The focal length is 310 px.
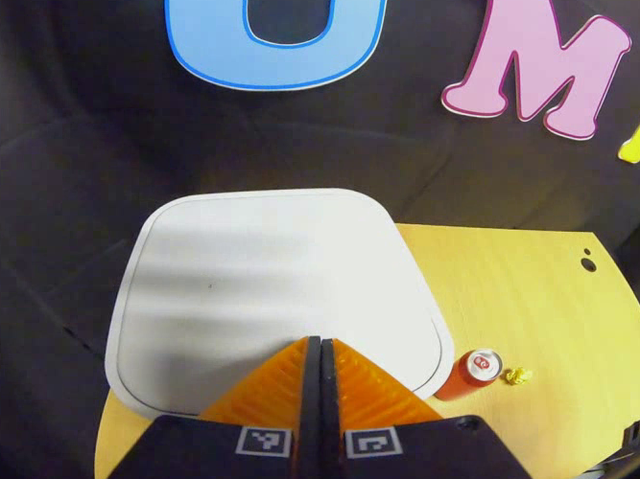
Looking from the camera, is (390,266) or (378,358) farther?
(390,266)

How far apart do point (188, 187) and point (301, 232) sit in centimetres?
42.3

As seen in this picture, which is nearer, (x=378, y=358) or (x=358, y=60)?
(x=378, y=358)

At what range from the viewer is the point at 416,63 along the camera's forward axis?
13.27 inches

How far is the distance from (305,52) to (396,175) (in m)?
0.300

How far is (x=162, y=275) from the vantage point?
0.205 metres

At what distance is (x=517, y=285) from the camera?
55.2 cm

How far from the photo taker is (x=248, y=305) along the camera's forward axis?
19.1 cm

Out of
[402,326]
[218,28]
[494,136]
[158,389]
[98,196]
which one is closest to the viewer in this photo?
[158,389]

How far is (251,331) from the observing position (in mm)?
177

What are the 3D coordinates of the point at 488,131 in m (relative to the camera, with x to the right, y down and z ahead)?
(0.284, -0.201, 0.429)

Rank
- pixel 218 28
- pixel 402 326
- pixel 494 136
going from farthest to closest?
pixel 494 136, pixel 218 28, pixel 402 326

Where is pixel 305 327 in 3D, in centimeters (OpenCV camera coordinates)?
(-0.9, 6.1, 18.0)

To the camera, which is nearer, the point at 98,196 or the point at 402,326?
the point at 402,326

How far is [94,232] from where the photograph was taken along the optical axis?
1.919ft

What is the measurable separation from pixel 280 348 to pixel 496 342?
0.469 m

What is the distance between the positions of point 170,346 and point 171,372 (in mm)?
20

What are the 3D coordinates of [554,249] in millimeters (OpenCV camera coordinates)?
(608, 43, 631)

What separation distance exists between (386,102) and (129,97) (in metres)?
0.403

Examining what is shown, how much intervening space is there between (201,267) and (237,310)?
0.165 feet

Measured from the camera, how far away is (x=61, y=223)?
1.636ft

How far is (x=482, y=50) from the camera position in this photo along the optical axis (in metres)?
0.302

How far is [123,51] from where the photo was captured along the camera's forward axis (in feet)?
0.955
